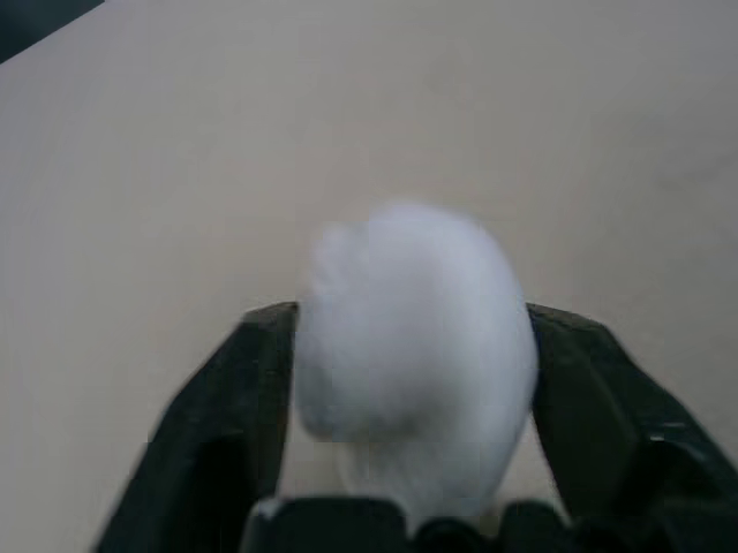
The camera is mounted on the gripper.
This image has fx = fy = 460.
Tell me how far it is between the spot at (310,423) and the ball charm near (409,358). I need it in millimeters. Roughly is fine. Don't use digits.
Twenty-two millimetres.
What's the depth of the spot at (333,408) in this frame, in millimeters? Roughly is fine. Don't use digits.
Eighty-one millimetres.
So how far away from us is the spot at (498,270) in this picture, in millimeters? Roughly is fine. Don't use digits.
Eighty-seven millimetres.
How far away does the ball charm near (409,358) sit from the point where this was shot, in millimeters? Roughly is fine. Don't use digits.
Seventy-nine millimetres.
